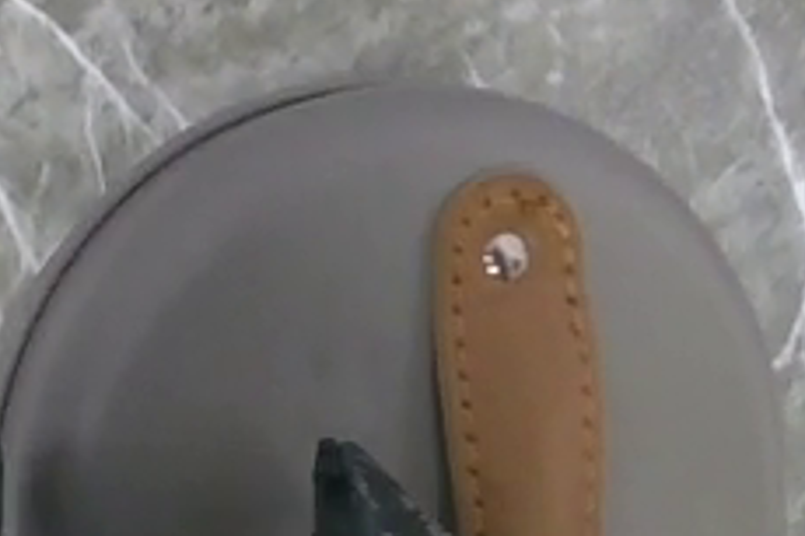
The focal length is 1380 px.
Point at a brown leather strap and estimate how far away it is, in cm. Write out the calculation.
Pixel: (519, 383)
Edge pixels: (442, 412), (599, 396)
Apparent size = √((599 − 442)² + (412 − 396)²) = 158 px
Real size ≈ 1.9 cm
Distance from the camera = focal length × real size / apparent size = 1380 × 1.9 / 158 = 16.6 cm
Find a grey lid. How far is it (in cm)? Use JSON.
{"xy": [232, 313], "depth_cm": 15.7}
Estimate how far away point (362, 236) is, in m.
0.16
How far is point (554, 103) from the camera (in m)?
0.35
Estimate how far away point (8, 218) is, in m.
0.33
